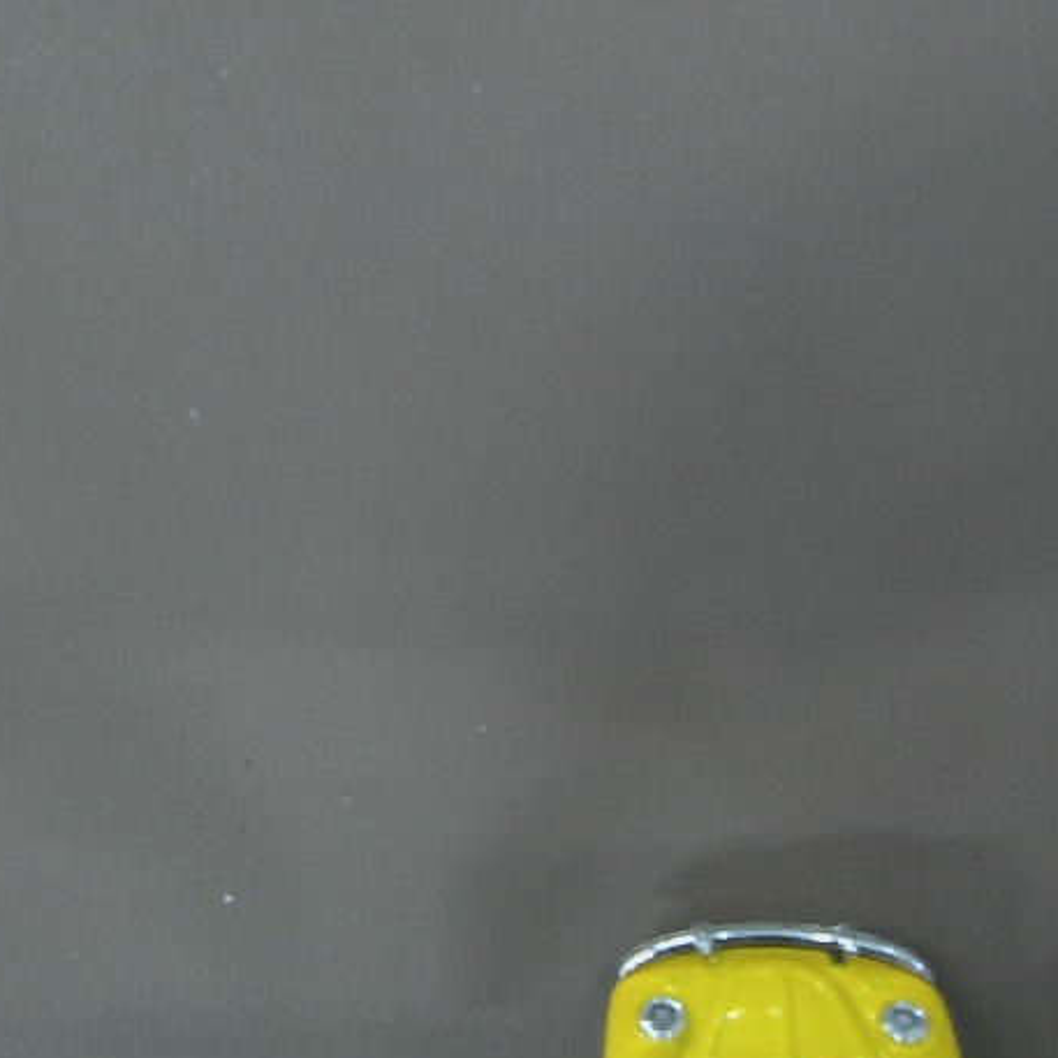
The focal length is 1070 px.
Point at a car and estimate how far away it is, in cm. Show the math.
Position in the image: (748, 1017)
Endpoints: (610, 1016), (948, 1016)
Size in the image = 948 − 610 = 338 px
Physical size ≈ 4.5 cm
Distance from the camera = focal length × physical size ÷ size in the image = 1070 × 4.5 ÷ 338 = 14.2 cm
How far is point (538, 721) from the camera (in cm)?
15.7
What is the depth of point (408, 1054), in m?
0.162
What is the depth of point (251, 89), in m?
0.149
